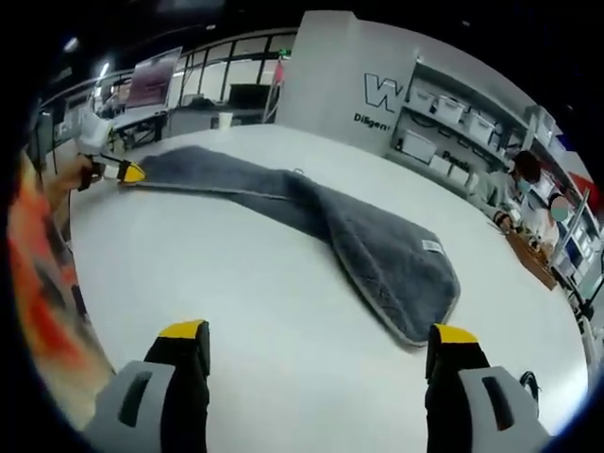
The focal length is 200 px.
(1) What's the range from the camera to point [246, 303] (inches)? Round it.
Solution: Point [246, 303] sits about 7 inches away.
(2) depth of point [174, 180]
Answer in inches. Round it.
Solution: I'd estimate 12 inches.
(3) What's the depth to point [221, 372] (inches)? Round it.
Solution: It's about 5 inches away.
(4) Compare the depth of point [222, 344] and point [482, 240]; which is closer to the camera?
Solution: Pretty sure it's point [222, 344].
